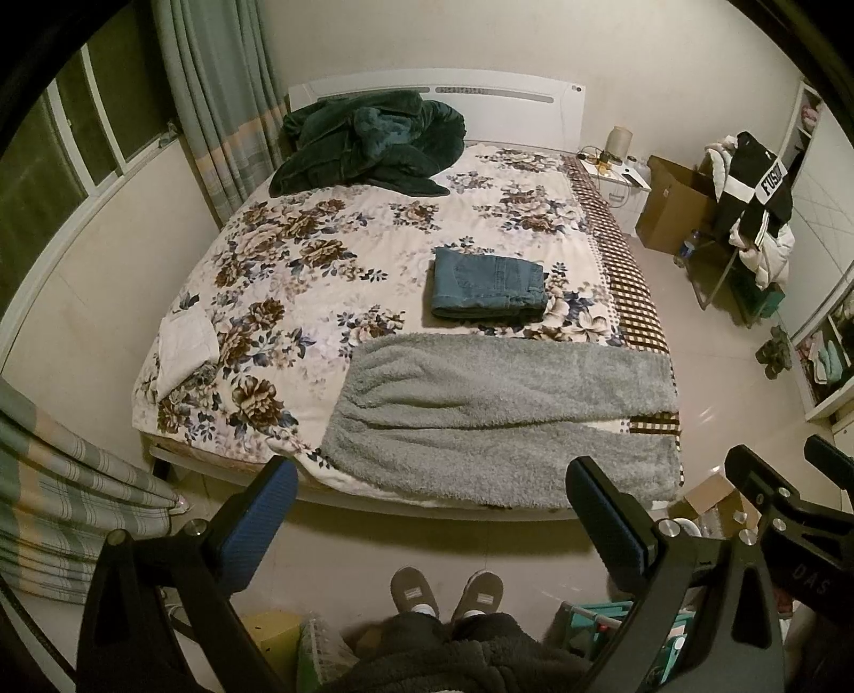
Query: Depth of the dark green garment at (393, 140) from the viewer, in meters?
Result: Looks like 1.31 meters.
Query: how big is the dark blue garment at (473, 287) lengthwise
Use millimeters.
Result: Roughly 322 millimeters at its longest.
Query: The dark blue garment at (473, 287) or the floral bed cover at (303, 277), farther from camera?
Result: The floral bed cover is farther.
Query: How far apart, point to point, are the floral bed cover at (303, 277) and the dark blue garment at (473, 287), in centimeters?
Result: Roughly 60 centimeters in a straight line.
